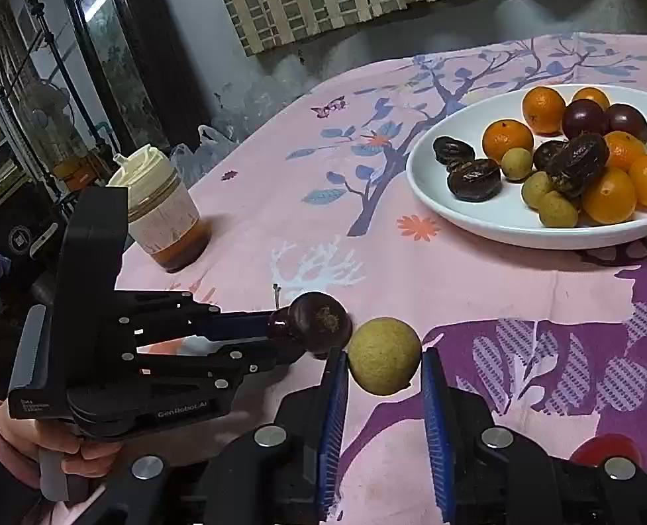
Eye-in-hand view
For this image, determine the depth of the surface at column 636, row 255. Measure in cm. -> 19.1 centimetres.
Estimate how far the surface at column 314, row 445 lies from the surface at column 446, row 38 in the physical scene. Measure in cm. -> 117.6 centimetres.
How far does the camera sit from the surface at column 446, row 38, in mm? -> 986 millimetres.
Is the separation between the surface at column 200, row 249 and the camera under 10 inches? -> Nope.
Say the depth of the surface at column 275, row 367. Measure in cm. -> 24.2 centimetres.
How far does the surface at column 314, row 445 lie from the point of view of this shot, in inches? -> 3.2 inches.
